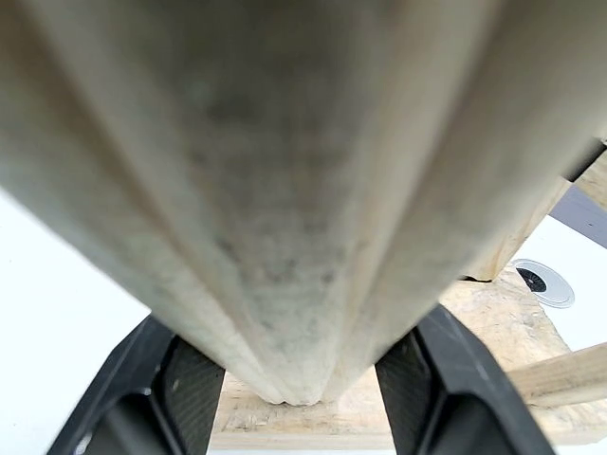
Q: Work out whether the spot at pixel (566, 77) or the spot at pixel (248, 431) is the more distant one.
A: the spot at pixel (248, 431)
Q: what is distance of the spot at pixel (425, 229) to the camera
Answer in cm. Roughly is fine.
A: 5 cm
Q: Which is farther out, the spot at pixel (299, 366) or the spot at pixel (428, 50)?
A: the spot at pixel (299, 366)
Q: Report the depth value at the spot at pixel (253, 188). Answer in cm. Roughly is fine.
A: 4 cm
Q: What's the distance from my viewpoint to the spot at pixel (89, 17) in cm? Roughly is fine.
A: 3 cm
Q: What's the 3D distance the spot at pixel (299, 366) to the spot at pixel (425, 229) in cm? Roughly is fine.
A: 4 cm
